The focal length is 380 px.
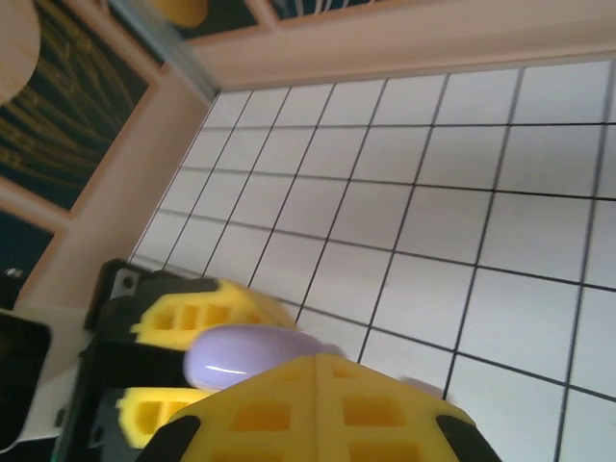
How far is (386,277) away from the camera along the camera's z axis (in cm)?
47.5

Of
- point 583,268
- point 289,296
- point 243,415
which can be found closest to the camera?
point 243,415

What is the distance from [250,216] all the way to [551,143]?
0.43 metres

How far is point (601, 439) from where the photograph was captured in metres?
0.32

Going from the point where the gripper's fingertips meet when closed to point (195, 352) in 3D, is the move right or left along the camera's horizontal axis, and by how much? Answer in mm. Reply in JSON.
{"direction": "left", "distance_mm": 38}

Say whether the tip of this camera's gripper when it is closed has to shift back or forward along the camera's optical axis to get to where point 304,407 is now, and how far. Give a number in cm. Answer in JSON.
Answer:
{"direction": "back", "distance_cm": 2.7}

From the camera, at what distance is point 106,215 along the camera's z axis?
0.74 meters

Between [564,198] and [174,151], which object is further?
[174,151]

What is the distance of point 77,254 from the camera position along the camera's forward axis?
28.03 inches

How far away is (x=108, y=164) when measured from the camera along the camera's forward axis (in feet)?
2.43

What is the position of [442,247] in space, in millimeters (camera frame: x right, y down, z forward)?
(163, 16, 459)

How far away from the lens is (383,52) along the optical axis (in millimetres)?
624

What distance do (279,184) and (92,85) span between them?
40.5 centimetres

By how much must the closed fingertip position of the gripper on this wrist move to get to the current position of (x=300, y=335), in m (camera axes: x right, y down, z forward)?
(-0.004, -0.002, 0.029)

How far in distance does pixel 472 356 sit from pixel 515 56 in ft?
1.39

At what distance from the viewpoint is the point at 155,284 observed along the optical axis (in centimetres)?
15.9

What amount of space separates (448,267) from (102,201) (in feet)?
2.12

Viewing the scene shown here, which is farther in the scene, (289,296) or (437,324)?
(289,296)

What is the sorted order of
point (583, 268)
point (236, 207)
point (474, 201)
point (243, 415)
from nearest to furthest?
point (243, 415) < point (583, 268) < point (474, 201) < point (236, 207)

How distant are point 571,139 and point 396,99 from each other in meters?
0.25

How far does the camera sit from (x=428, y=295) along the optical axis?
441mm

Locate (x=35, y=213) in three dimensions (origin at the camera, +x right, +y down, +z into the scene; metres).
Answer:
(-0.471, -0.038, 0.651)

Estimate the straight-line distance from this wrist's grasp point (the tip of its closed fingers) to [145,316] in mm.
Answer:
89

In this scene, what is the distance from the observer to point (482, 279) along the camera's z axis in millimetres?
421

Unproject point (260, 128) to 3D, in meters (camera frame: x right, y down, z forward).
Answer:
(-0.090, -0.203, 0.725)

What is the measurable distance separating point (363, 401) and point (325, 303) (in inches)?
16.97
